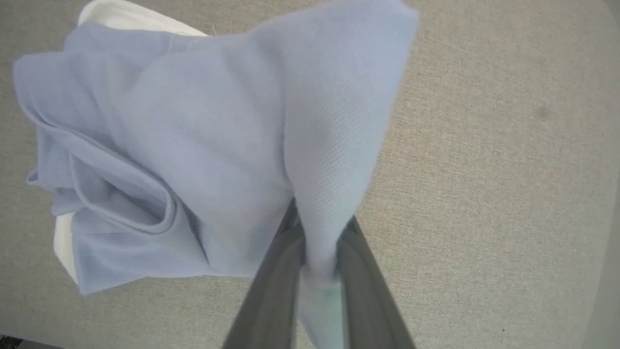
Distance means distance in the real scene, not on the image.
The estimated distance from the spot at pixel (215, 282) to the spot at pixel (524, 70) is 0.335 m.
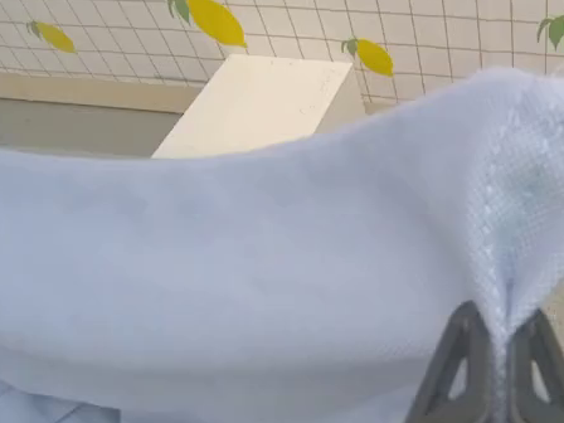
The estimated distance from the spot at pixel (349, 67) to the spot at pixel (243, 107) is 0.169 m.
